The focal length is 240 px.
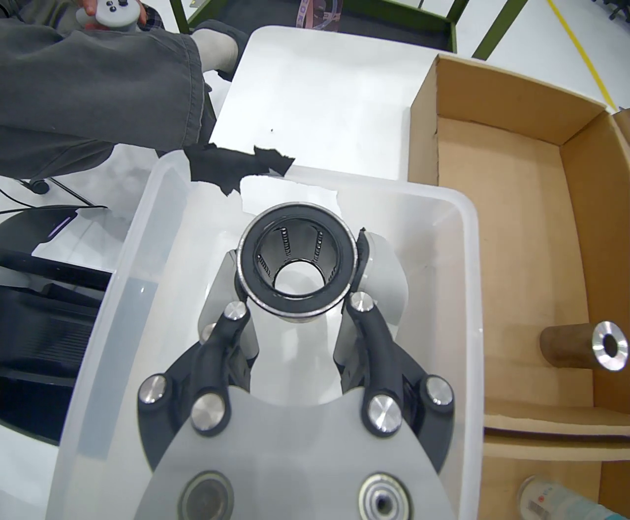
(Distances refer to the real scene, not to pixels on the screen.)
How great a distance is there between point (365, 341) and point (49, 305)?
65.6cm

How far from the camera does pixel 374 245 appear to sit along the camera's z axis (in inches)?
4.14

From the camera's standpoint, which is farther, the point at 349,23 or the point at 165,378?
the point at 349,23

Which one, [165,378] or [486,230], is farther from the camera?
[486,230]

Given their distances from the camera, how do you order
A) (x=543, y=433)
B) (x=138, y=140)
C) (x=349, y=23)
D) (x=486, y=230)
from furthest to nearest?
(x=349, y=23) > (x=138, y=140) > (x=486, y=230) > (x=543, y=433)

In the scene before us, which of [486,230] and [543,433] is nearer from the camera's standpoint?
[543,433]

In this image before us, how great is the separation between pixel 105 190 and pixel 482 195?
44.54 inches

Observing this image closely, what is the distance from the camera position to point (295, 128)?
277 millimetres

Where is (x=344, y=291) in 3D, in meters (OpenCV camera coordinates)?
(0.015, 0.017, 0.099)

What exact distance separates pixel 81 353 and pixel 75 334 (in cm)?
4.2

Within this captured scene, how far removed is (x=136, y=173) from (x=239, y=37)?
2.273ft

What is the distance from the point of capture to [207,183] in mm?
168

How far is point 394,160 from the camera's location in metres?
0.266

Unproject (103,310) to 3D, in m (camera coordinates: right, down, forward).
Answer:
(-0.103, 0.030, 0.114)

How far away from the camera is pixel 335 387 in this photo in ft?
0.639

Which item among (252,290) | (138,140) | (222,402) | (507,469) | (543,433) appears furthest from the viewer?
(138,140)

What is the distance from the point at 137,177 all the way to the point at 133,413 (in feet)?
3.117

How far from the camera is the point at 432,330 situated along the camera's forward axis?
147 mm

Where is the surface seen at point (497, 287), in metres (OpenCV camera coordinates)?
(0.184, 0.035, 0.219)

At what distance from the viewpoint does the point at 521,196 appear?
0.825ft

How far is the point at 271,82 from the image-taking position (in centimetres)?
29.8

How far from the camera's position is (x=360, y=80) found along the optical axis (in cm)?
30.4

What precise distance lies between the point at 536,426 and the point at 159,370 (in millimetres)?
274
